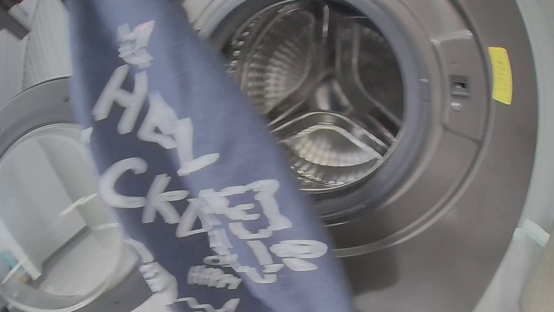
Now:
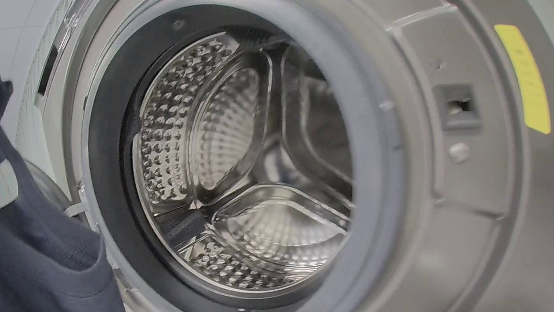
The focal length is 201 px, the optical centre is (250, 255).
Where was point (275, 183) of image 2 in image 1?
[325, 111]
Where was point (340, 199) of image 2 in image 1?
[377, 127]
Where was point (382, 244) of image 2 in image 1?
[416, 146]
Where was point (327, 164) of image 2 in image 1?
[371, 99]
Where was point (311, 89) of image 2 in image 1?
[361, 36]
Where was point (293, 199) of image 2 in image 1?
[340, 125]
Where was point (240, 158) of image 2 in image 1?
[295, 88]
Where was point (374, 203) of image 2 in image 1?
[413, 125]
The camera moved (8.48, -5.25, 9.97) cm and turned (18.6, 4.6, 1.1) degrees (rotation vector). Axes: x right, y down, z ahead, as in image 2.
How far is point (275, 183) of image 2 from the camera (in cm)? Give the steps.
Match in image 1: (325, 111)
Lens distortion: too large to triangulate
Depth by eye ≈ 38.8 cm
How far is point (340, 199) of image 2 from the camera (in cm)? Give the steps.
Match in image 1: (377, 127)
Lens distortion: too large to triangulate
Depth by eye ≈ 35.2 cm
